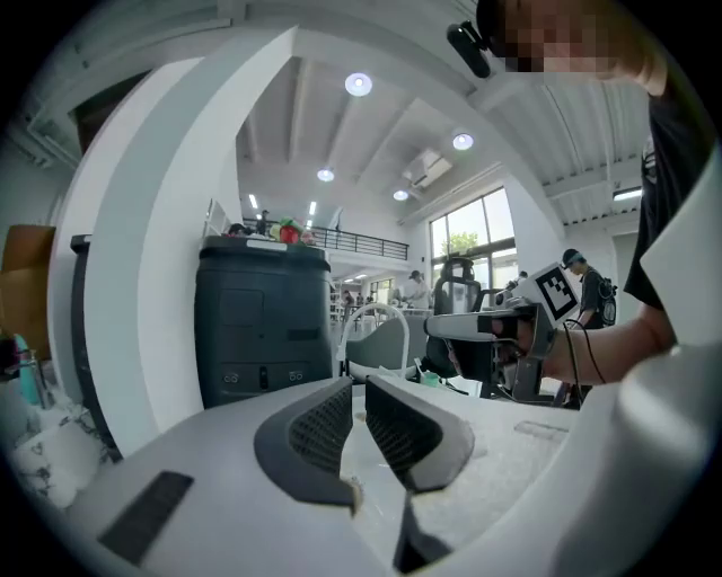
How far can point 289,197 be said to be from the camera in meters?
5.391

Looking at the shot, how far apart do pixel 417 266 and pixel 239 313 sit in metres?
7.174

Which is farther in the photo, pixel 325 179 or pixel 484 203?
pixel 325 179

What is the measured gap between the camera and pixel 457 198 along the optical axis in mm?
5083

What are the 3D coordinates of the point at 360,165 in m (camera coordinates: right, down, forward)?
(0.026, -4.316, 5.151)

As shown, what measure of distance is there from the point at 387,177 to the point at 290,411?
7.111 metres

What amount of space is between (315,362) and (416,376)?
0.665 metres

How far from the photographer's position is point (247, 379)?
0.496 meters

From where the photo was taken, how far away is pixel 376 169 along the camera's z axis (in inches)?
208.53

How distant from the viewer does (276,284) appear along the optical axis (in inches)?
22.59

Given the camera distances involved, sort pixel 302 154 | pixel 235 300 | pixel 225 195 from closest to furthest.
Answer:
pixel 235 300, pixel 225 195, pixel 302 154

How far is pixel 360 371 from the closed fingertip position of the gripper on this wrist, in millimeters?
848

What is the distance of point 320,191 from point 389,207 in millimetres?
2919

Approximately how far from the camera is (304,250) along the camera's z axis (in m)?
0.575

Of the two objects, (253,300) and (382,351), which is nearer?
(253,300)

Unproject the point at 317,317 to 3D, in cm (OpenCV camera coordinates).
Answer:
(-16.4, 10.9, 65.1)

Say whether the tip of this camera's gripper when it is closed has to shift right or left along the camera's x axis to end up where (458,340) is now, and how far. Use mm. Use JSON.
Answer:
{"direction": "right", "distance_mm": 110}

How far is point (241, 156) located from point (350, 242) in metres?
5.009

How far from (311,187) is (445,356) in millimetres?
6483

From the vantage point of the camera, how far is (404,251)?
7.335m

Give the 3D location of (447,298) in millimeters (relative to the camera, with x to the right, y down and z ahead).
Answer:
(604, 61, 1102)

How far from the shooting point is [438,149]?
13.483 feet

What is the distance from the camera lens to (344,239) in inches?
251.14

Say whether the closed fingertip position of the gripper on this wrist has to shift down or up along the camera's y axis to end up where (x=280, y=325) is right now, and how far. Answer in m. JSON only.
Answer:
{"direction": "down", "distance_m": 0.074}

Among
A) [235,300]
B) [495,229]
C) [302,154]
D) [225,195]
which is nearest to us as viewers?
[235,300]

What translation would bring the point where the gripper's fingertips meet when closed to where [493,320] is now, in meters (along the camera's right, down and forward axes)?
(0.131, -0.021, 0.039)

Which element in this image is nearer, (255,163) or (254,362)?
(254,362)
